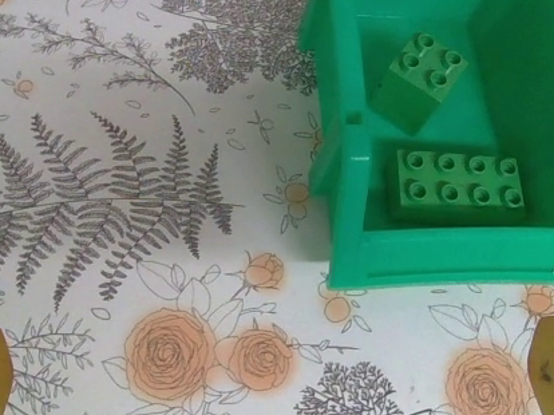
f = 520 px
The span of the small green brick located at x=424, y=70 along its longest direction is forty-seven millimetres.
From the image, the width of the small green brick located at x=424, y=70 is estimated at thirty-one millimetres.
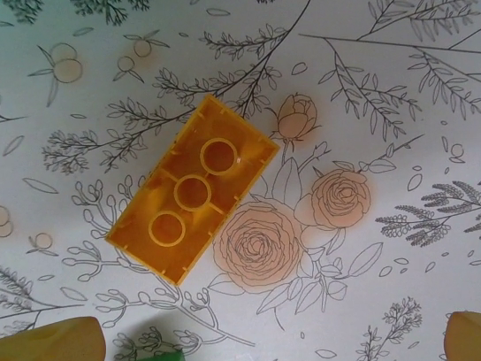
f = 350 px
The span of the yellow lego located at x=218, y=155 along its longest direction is sixty-three millimetres.
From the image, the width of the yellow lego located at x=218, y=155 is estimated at thirty-one millimetres.
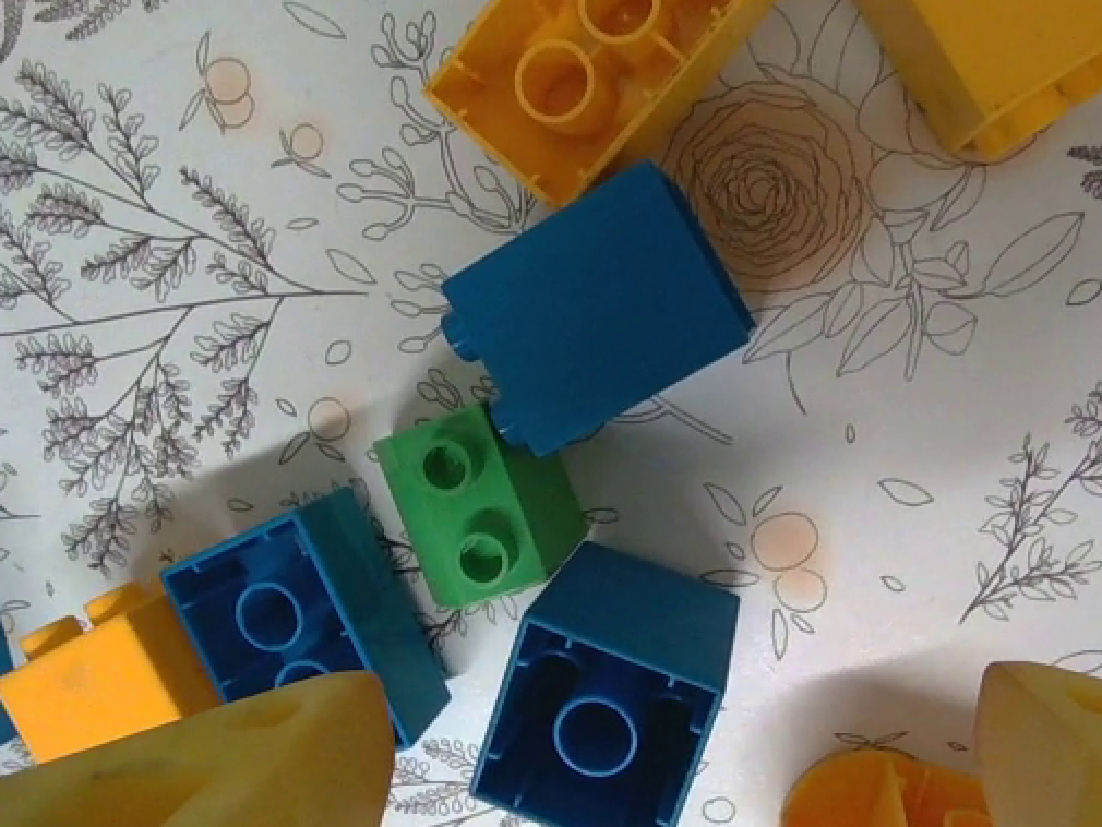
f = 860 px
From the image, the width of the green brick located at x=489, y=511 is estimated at thirty millimetres.
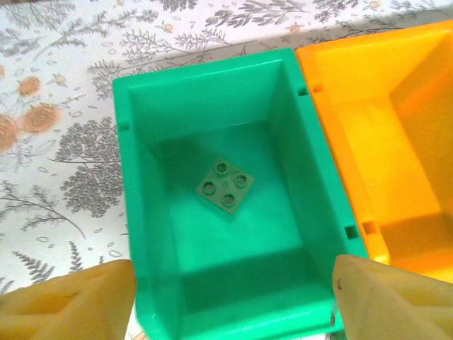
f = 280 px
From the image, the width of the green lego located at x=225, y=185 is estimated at thirty millimetres.
